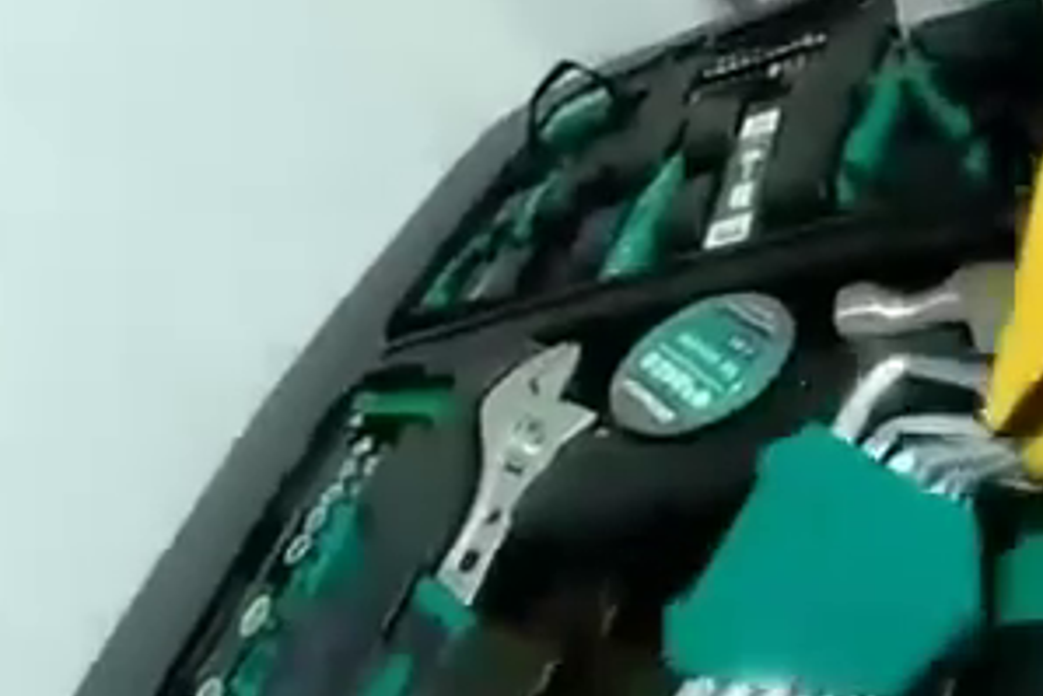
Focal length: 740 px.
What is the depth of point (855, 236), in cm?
20.2
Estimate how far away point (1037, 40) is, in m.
0.225
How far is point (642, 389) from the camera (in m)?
0.202
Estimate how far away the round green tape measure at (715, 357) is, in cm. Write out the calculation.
Actual span ≈ 5.6 cm
Edges: (610, 418), (790, 315)
Span in pixels = √((790 - 610)² + (418 - 315)²) = 207 px
Depth = focal length × actual span / span in pixels = 740 × 5.6 / 207 = 20.0 cm
